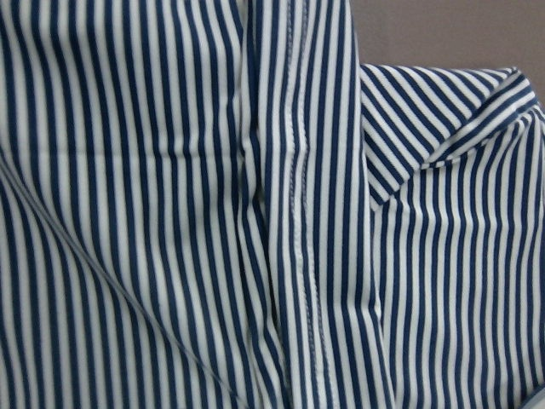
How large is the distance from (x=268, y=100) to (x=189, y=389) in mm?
123

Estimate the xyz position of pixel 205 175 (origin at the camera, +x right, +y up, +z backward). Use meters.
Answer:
(-0.027, 0.011, -0.159)

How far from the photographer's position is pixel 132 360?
0.161 m

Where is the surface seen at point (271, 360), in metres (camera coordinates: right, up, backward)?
(-0.001, -0.066, -0.165)

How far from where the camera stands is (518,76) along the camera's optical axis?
18.7 centimetres

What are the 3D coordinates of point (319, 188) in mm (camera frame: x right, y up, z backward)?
(20, 6, -169)

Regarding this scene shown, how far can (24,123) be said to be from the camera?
150 millimetres

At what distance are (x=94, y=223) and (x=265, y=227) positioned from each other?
67mm

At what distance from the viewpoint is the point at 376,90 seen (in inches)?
6.98

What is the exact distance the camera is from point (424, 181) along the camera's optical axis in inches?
7.21

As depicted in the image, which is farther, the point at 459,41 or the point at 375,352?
the point at 459,41

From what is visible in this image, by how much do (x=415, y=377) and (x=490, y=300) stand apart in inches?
1.99

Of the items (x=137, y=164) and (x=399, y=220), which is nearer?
(x=137, y=164)

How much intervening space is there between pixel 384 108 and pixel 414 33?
0.044 meters

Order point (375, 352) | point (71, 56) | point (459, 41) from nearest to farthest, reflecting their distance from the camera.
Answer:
point (71, 56), point (375, 352), point (459, 41)

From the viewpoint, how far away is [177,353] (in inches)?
6.40

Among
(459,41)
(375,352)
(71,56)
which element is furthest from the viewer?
(459,41)

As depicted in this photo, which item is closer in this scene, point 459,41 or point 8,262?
point 8,262

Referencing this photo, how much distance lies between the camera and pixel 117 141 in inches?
6.20

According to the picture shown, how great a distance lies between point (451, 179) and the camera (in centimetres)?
18.5

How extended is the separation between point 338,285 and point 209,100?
0.095 m

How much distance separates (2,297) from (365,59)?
18.8 centimetres

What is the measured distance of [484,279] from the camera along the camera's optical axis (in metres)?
0.184
